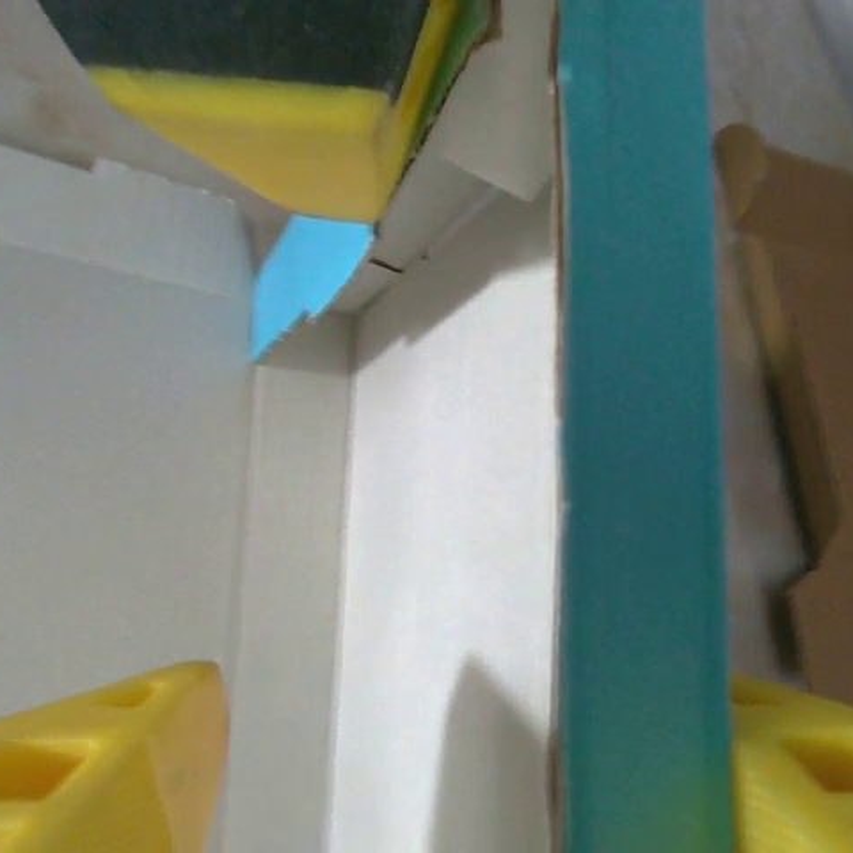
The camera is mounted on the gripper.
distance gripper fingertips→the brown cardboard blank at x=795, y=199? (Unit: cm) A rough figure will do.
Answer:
35
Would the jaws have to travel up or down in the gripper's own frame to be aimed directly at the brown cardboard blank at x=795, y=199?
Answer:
up
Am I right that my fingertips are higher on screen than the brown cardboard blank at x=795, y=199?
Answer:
no
